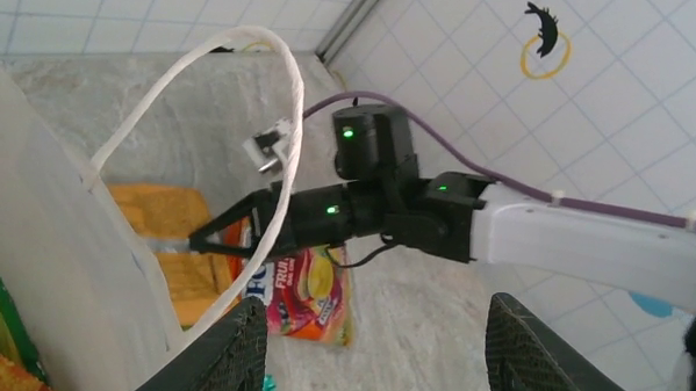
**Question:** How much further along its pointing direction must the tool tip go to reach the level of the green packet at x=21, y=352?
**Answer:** Roughly 9.4 centimeters ahead of the tips.

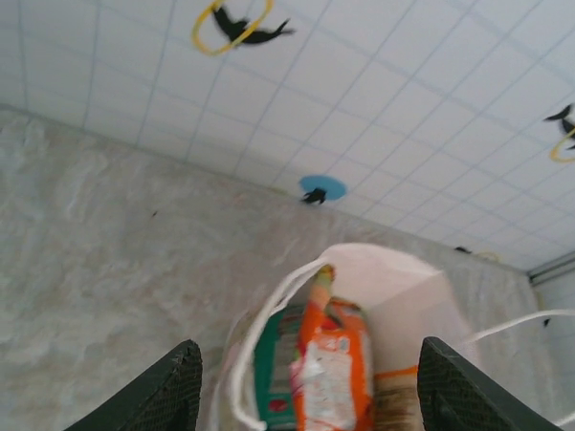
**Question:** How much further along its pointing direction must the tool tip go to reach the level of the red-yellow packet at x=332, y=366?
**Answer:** Roughly 15.4 centimeters ahead of the tips.

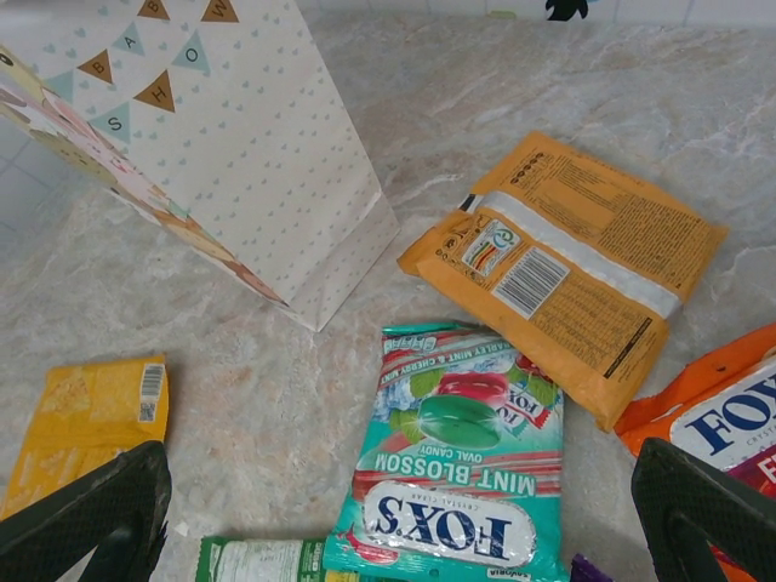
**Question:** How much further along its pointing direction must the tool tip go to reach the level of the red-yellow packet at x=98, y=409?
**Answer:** Roughly 23.6 centimeters ahead of the tips.

